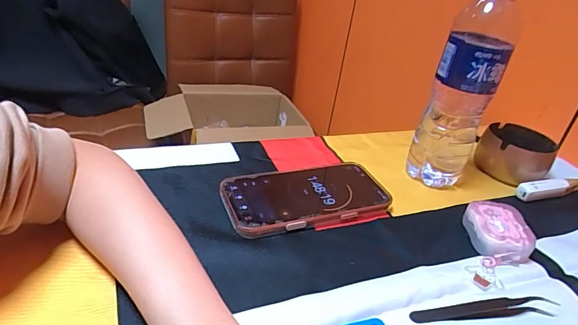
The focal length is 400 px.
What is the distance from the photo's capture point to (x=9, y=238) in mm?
321

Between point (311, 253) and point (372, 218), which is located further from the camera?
point (372, 218)

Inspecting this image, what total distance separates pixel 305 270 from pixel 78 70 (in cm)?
116.3

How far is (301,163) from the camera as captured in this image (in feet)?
1.544

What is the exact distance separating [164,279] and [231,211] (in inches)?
4.98

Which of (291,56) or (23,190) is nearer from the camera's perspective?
(23,190)

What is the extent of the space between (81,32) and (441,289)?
1.176 m

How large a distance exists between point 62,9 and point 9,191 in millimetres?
1056

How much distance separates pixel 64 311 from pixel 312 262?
0.610ft

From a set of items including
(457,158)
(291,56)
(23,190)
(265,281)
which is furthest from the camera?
(291,56)

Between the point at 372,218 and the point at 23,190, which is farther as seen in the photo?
the point at 372,218

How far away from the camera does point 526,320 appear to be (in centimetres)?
31.2

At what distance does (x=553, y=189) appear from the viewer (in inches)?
18.44

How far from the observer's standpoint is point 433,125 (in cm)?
44.4

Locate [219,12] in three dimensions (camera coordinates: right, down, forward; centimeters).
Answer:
(-20.3, -43.7, 115.3)

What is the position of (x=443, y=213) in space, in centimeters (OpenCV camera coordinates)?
(16.6, 5.5, 42.6)

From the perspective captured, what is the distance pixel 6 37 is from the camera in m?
1.166

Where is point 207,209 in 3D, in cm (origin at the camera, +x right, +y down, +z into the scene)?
(-7.8, 4.5, 37.8)

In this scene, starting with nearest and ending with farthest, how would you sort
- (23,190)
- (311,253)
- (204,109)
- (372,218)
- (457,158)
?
(23,190), (311,253), (372,218), (457,158), (204,109)

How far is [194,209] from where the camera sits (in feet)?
1.239

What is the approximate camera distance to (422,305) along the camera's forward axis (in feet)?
1.018

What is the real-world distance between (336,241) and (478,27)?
25.9 cm

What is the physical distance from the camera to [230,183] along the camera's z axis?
39.8cm
